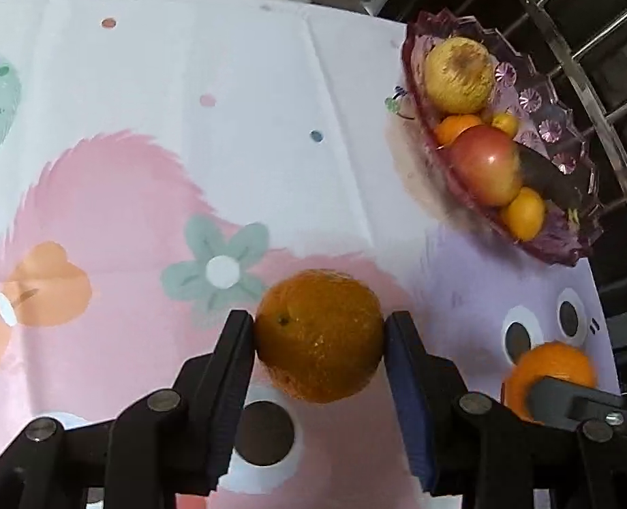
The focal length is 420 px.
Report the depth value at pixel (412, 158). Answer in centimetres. Maybe 36.9 cm.
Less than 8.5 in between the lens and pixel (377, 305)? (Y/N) Y
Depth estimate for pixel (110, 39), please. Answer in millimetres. Pixel (110, 39) sits about 275 mm away.
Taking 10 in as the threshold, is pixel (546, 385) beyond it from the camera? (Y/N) N
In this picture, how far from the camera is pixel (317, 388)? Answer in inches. That's 4.6 in.
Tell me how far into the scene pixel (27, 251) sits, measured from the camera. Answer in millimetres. Around 212 mm.
